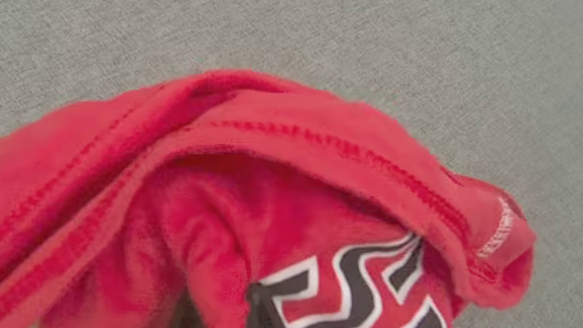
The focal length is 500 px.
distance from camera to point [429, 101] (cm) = 27.9
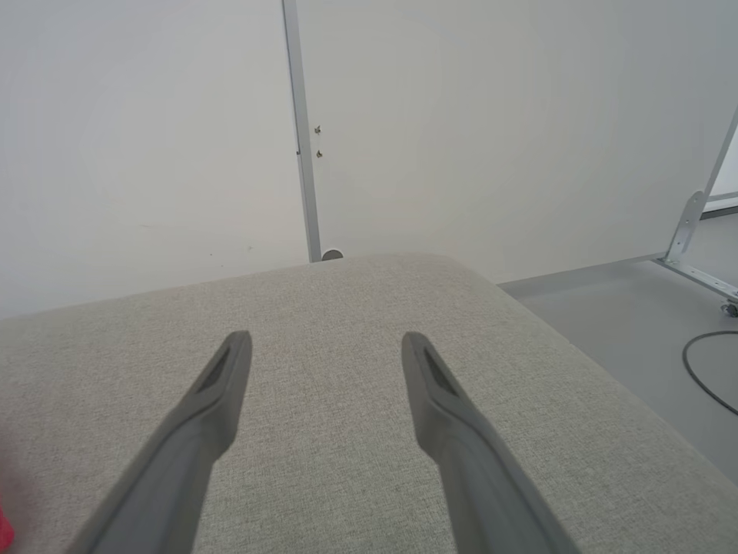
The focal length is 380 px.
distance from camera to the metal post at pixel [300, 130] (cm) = 57.8
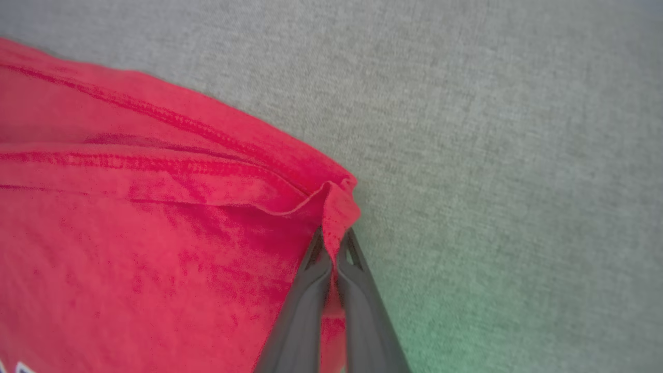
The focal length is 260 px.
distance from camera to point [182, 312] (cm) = 10.9
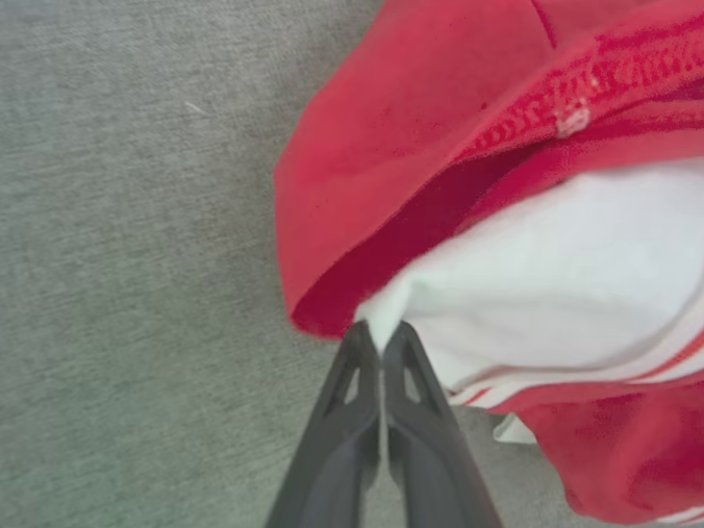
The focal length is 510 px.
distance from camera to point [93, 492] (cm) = 12.1
